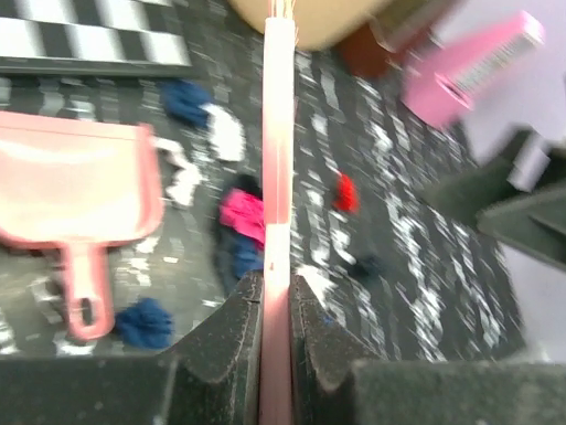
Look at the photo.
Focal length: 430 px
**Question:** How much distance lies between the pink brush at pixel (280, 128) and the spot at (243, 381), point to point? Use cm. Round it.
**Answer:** Close to 8cm.

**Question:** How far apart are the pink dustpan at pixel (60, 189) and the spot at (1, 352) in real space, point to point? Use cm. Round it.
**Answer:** I'd say 14cm.

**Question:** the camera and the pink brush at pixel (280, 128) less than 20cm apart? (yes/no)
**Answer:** yes

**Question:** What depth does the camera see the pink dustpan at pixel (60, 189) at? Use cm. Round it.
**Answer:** Looks like 37cm.

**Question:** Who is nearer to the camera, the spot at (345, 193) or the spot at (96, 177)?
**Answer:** The spot at (96, 177).

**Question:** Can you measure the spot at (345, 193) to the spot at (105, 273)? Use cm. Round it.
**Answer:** I'd say 31cm.

